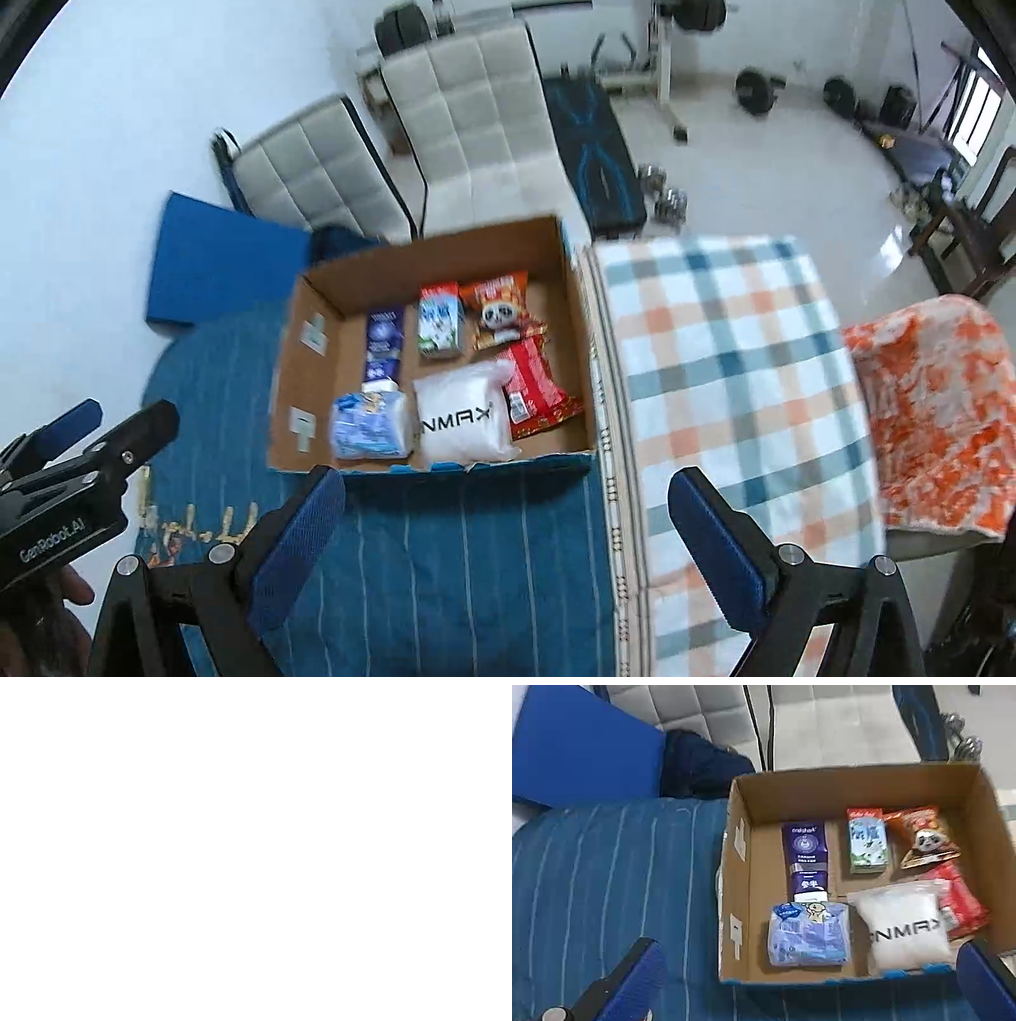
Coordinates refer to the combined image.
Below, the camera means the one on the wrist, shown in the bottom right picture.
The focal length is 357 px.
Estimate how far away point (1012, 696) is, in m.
1.685
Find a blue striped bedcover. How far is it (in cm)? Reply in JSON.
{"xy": [604, 883], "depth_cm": 46.4}
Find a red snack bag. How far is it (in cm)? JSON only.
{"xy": [965, 904], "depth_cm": 40.3}
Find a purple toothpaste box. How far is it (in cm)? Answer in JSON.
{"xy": [805, 857], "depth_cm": 47.3}
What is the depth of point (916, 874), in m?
0.462
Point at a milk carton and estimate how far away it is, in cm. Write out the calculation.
Position in the image: (867, 843)
Edges: (848, 841), (887, 839)
Span in pixels = sqrt((887 - 848)^2 + (841 - 839)^2) = 39 px
Real span ≈ 5.2 cm
Distance from the camera = focal length * real span / span in pixels = 357 * 5.2 / 39 = 47.6 cm
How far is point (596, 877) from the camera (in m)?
0.467
